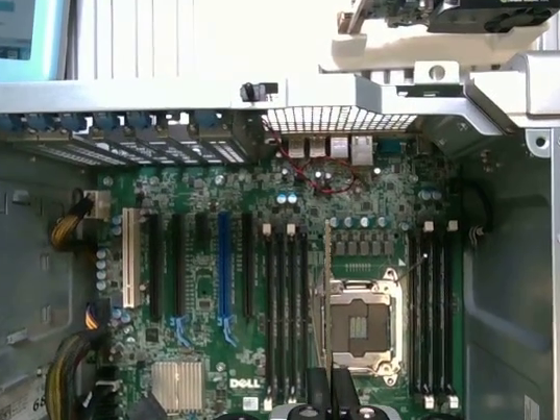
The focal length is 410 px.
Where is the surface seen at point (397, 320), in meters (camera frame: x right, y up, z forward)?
(0.103, -0.097, 0.352)

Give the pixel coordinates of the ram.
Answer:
(326,285)

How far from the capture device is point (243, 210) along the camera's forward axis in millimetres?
368

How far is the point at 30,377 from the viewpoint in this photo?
293mm

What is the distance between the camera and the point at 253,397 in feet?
1.171

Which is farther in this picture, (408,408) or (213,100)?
(408,408)

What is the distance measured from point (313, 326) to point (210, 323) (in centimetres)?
9.2

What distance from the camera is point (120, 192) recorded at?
0.375 metres

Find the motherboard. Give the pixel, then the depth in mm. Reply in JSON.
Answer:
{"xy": [383, 196], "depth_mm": 360}

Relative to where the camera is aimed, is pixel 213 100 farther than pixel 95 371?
No

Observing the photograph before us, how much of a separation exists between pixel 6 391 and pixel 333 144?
0.290 metres

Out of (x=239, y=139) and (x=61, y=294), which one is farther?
(x=61, y=294)

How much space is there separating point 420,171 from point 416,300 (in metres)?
0.114

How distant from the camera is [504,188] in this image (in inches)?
10.79

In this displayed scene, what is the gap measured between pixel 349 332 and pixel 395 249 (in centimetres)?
8.4

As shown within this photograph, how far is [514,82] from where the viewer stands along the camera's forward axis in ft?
0.688

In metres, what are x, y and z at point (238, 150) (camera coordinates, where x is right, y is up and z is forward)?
(-0.030, 0.043, 0.305)

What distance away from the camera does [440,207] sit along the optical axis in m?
0.355

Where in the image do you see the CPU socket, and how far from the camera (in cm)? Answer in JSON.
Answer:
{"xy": [360, 326], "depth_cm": 35.3}

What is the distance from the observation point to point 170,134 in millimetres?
267
